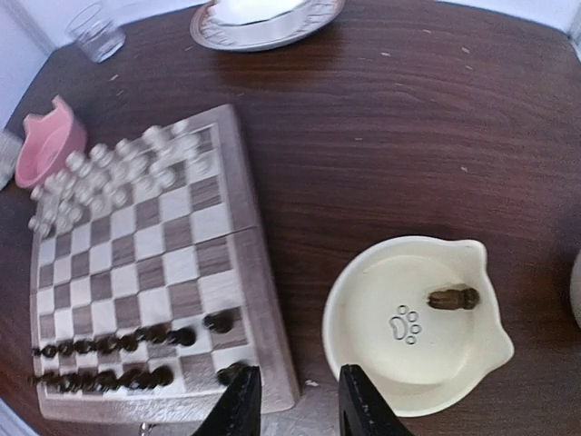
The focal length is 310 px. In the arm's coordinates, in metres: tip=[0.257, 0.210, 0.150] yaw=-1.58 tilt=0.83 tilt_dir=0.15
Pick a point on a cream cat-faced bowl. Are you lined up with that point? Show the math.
Cream cat-faced bowl: pixel (372, 359)
Where the gripper would land if it went straight down: (327, 359)
Error right in the image ≈ 0.032 m
Error up in the image ≈ -0.004 m
Image right, in the arm's axes = (cos(yaw), sin(yaw)) = (cos(-1.58), sin(-1.58)) = (-0.009, -1.000)
Image up, in the arm's axes = (-sin(yaw), cos(yaw)) = (1.000, -0.009)
Move = error right * image right + error up * image up = 0.032 * (-0.009, -1.000) + (-0.004) * (1.000, -0.009) = (-0.004, -0.032) m
Goal = tip + move = (0.257, 0.210) + (-0.004, -0.032) = (0.253, 0.178) m
Length of the move = sqrt((-0.004)^2 + (-0.032)^2) = 0.032 m
Lined up (within 0.02 m)? 0.032 >= 0.02, so no
